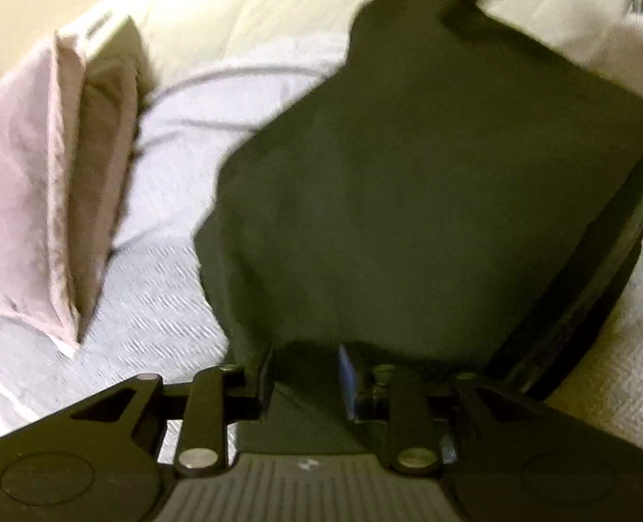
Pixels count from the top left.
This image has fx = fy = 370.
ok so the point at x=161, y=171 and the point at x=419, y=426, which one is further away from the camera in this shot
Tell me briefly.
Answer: Looks like the point at x=161, y=171.
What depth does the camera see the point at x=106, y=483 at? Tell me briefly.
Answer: Roughly 4.8 centimeters from the viewpoint.
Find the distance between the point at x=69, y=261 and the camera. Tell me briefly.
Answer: Depth: 46.2 centimeters.
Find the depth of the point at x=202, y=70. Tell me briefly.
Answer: Estimated at 51.7 centimeters.
